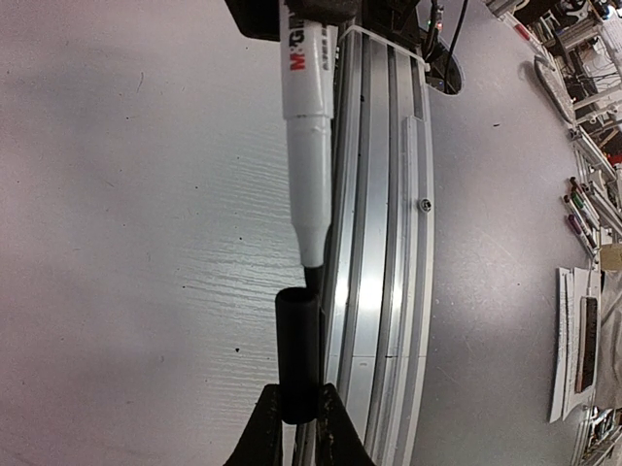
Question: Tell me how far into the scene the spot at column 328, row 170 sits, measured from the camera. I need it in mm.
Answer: Estimated at 61 mm.

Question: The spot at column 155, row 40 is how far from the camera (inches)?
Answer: It's 8.3 in away.

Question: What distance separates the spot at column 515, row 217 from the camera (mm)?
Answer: 325 mm from the camera.

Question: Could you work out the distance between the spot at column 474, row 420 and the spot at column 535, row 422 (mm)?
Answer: roughly 150 mm

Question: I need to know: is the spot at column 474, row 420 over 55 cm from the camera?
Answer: no

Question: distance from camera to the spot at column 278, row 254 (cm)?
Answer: It's 21.9 cm away.

